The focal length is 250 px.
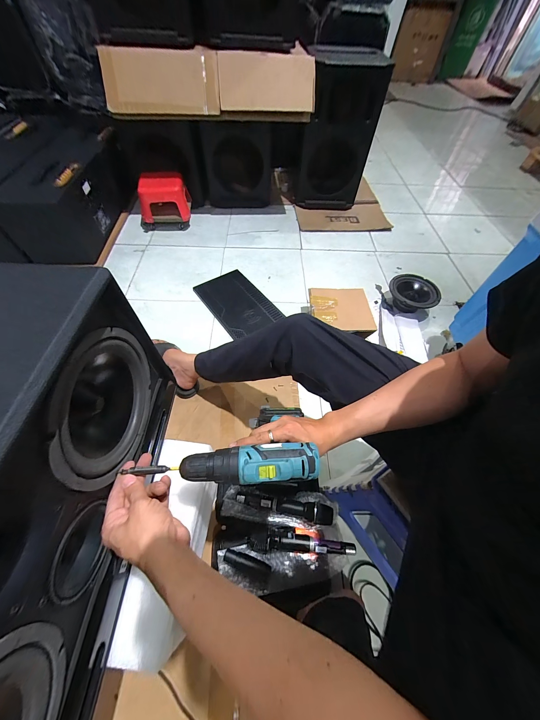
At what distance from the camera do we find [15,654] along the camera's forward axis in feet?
0.721

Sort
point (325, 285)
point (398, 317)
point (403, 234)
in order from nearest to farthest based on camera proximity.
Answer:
point (398, 317)
point (325, 285)
point (403, 234)

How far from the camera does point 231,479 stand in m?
0.348

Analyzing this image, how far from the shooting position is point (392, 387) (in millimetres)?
428

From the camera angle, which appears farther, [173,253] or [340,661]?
[173,253]

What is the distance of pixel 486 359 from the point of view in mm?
342

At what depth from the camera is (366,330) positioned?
92.8cm

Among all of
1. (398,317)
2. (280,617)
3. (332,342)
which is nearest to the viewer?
(280,617)

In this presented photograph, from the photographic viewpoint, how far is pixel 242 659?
8.41 inches

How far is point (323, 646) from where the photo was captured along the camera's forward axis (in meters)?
0.226

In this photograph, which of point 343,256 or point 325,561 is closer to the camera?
point 325,561

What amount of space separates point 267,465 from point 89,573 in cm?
25.2

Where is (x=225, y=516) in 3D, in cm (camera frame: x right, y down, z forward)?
(-11.5, 40.3, 65.0)

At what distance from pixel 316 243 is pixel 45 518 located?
150.0 centimetres

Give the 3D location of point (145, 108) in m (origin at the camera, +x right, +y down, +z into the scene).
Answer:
(-0.522, -1.053, 1.057)

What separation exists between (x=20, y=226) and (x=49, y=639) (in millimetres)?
1428

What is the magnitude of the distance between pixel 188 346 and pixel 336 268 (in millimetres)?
862

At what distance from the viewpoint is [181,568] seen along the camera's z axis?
0.267 meters

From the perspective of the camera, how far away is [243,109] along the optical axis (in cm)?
114.0

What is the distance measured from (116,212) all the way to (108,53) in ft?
1.865

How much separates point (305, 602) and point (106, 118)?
2.538m

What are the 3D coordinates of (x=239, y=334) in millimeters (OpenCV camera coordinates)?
(-123, -103, 1027)
